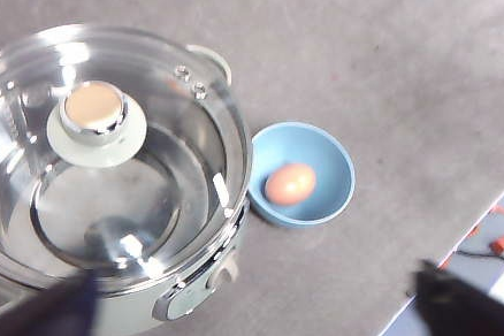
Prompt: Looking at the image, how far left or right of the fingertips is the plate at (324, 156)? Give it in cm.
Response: It comes to 7 cm to the right.

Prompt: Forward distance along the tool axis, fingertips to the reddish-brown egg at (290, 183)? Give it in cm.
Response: About 39 cm, forward only.

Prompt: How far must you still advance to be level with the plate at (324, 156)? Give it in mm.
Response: About 420 mm, forward only.

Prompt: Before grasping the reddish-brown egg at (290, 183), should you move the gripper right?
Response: Yes

